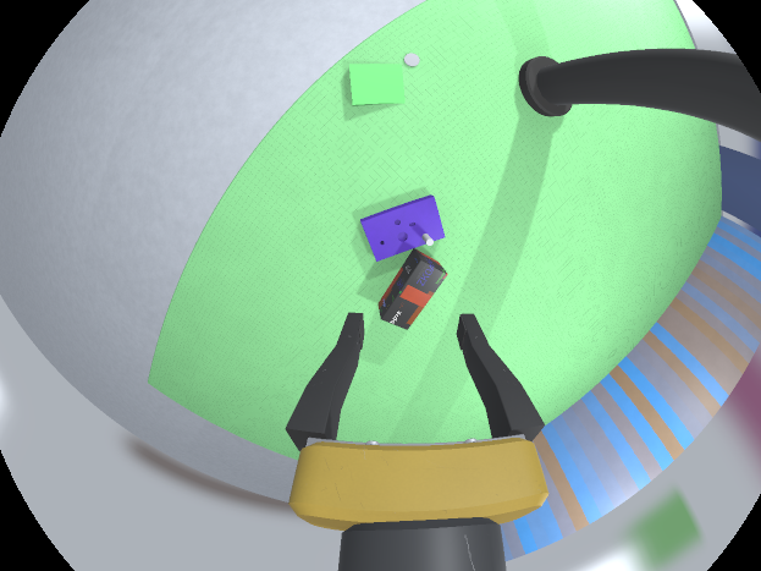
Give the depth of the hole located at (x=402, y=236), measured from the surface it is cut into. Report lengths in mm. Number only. 4
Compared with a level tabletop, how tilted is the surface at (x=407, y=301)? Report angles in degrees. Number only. 0
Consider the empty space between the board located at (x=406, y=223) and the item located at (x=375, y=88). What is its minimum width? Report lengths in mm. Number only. 118
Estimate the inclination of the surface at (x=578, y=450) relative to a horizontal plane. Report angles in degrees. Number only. 90
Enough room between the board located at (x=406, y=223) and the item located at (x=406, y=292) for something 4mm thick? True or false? True.
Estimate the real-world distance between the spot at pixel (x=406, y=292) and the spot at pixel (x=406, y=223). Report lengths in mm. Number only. 86
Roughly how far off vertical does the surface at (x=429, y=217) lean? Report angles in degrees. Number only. 90
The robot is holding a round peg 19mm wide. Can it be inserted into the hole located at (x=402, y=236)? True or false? False.
